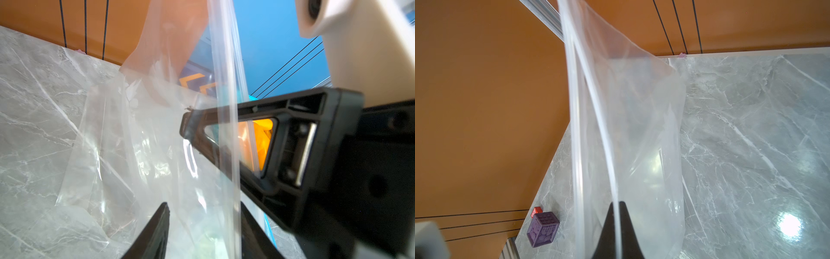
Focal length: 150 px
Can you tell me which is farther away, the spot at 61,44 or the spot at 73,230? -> spot at 61,44
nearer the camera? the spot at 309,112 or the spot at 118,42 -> spot at 309,112
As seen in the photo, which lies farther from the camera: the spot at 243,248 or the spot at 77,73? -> spot at 77,73
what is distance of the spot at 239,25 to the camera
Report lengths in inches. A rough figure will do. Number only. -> 15
